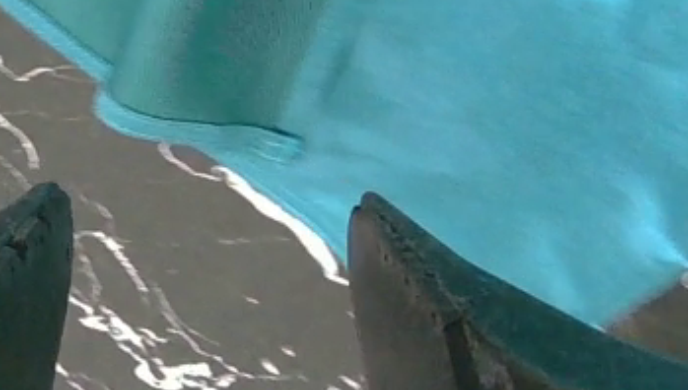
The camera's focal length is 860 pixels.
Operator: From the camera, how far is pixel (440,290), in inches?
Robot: Estimated at 3.9 in.
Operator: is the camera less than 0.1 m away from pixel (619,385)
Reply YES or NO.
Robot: YES
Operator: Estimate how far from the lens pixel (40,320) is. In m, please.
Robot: The camera is 0.120 m from pixel (40,320).
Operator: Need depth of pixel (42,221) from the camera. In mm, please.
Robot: Close to 120 mm.
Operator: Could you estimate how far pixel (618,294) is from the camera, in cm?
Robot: Close to 25.0 cm.
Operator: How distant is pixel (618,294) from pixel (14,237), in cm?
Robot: Roughly 18.3 cm in a straight line.
